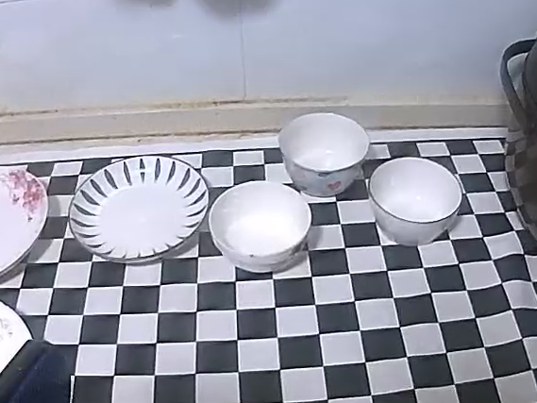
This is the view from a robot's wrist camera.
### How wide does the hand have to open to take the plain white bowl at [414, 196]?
0.111 meters

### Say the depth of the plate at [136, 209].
0.743 meters

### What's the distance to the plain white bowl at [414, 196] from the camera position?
0.714 meters

